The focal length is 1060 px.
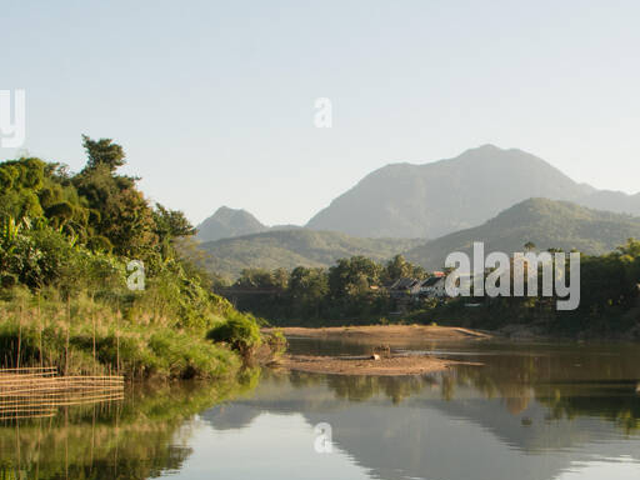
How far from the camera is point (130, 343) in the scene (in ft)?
123

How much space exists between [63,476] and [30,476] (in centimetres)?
49

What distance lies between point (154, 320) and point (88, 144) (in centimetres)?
3106

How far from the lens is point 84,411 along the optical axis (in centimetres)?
2824

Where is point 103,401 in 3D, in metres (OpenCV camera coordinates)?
(-6.03, 4.64, 31.29)

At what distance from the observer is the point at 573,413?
28644 mm

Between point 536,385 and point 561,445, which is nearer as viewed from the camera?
point 561,445

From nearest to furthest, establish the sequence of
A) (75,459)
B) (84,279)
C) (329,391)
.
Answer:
1. (75,459)
2. (329,391)
3. (84,279)

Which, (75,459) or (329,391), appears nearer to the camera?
(75,459)

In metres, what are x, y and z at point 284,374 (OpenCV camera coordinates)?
(-1.49, 5.86, 46.63)

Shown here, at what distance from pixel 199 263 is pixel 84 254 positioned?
29.2 metres

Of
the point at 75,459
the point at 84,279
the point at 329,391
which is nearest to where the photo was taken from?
the point at 75,459

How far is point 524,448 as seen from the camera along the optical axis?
21436 millimetres

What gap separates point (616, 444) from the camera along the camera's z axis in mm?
21825

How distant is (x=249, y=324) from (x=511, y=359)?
16019 mm

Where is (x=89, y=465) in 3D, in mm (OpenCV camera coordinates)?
(-3988, 3999, 19365)

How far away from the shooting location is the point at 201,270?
2596 inches

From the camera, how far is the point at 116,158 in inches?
2821

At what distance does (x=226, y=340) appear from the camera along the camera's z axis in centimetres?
5081

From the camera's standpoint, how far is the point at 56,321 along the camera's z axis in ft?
118

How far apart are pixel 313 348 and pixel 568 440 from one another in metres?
49.0

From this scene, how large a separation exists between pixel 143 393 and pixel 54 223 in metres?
22.9
